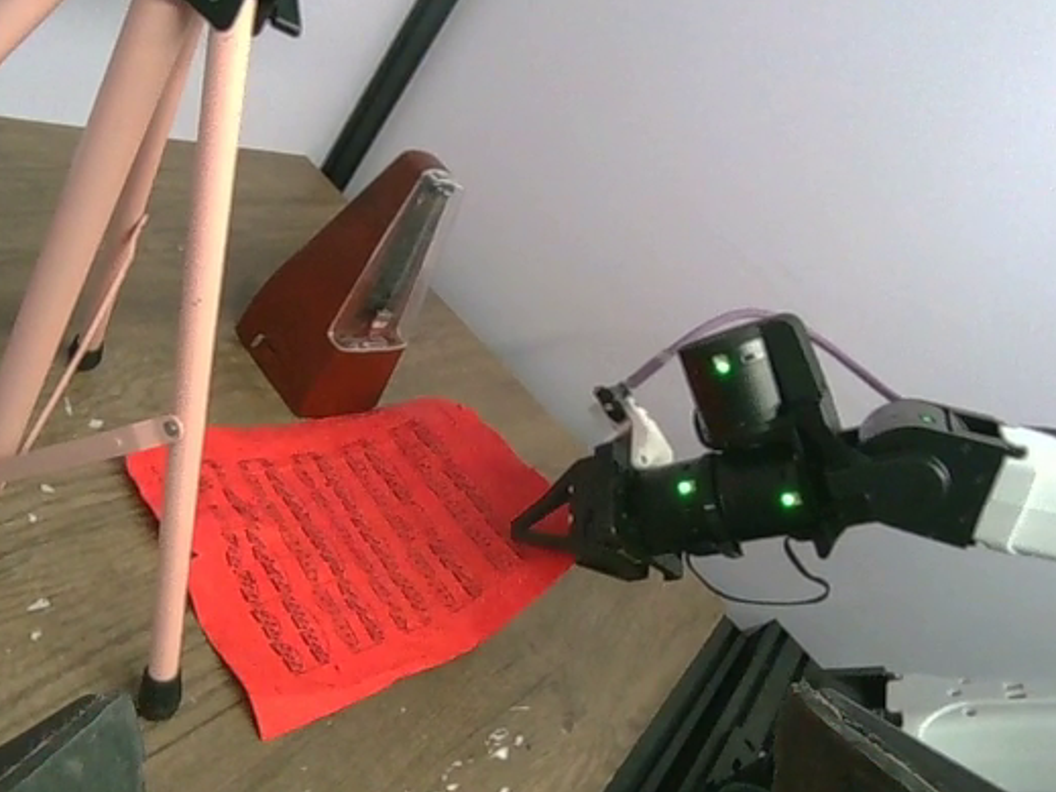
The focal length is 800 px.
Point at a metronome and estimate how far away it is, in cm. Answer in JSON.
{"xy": [326, 328], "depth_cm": 58.0}
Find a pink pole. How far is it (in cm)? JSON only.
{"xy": [230, 47], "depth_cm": 25.4}
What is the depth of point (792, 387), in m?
0.433
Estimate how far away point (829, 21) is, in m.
0.701
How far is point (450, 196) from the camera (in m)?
0.557
